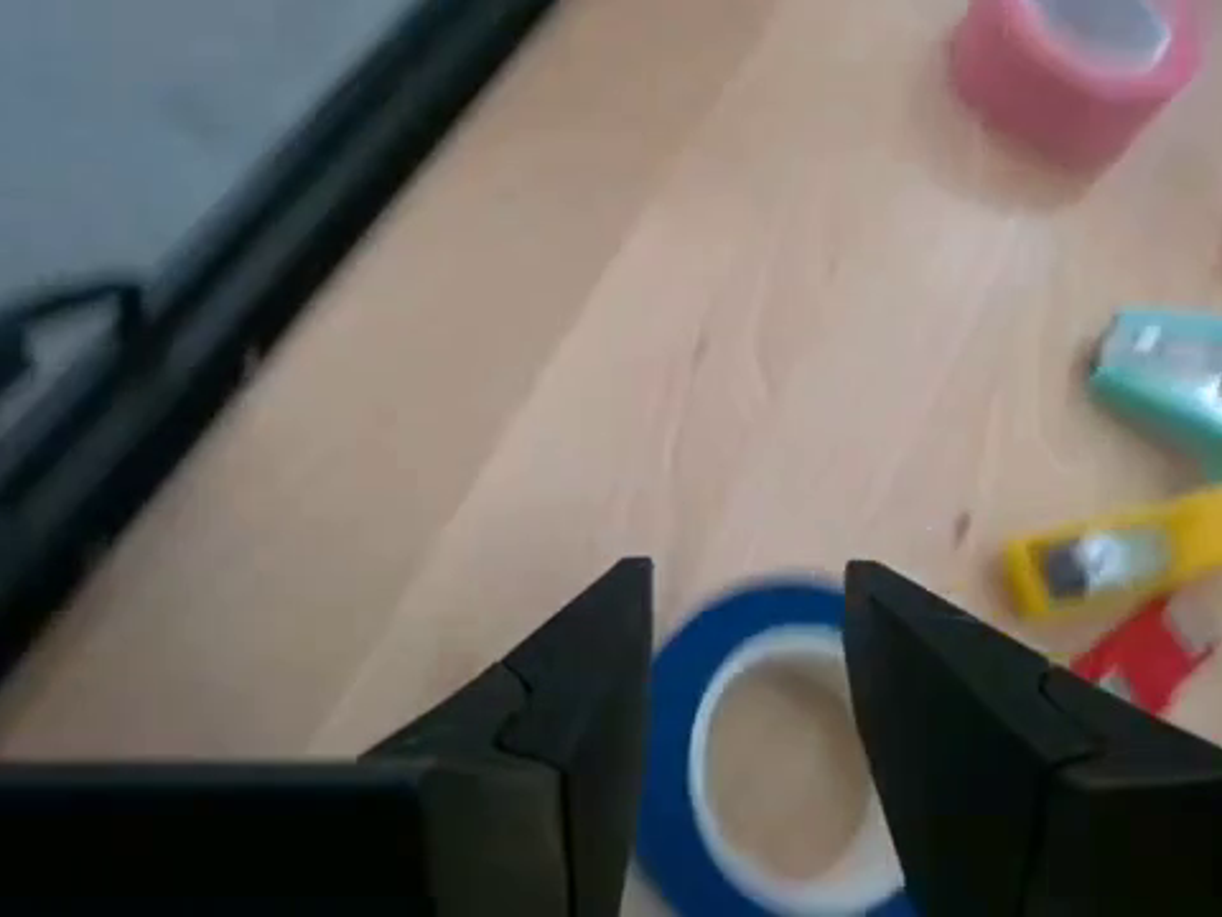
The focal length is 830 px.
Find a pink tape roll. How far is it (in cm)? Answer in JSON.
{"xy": [1070, 67], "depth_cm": 20.8}
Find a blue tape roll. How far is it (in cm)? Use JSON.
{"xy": [780, 612], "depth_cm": 16.0}
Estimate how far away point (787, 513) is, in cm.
17.3
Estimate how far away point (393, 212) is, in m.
0.183
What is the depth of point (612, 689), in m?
0.072
